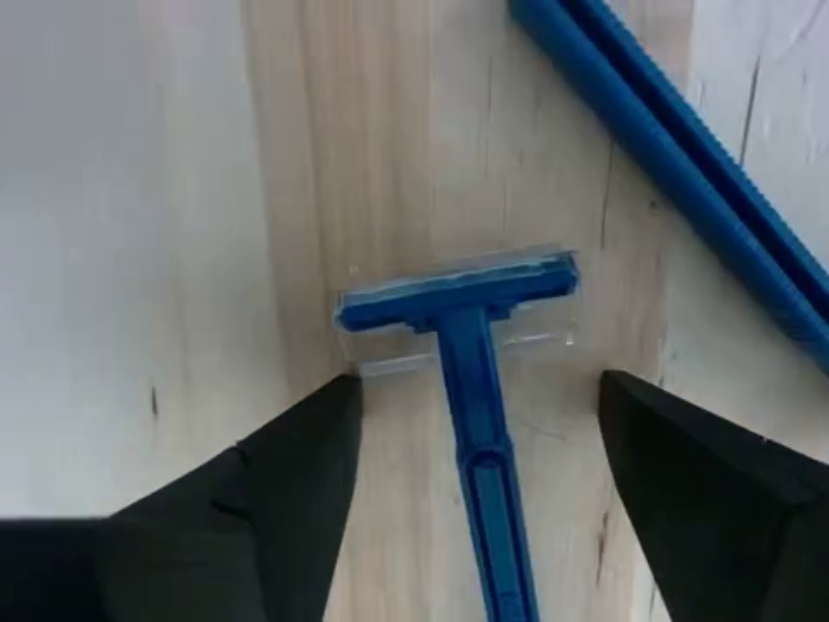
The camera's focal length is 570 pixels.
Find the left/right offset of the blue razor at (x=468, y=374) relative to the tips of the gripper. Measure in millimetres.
6 millimetres left
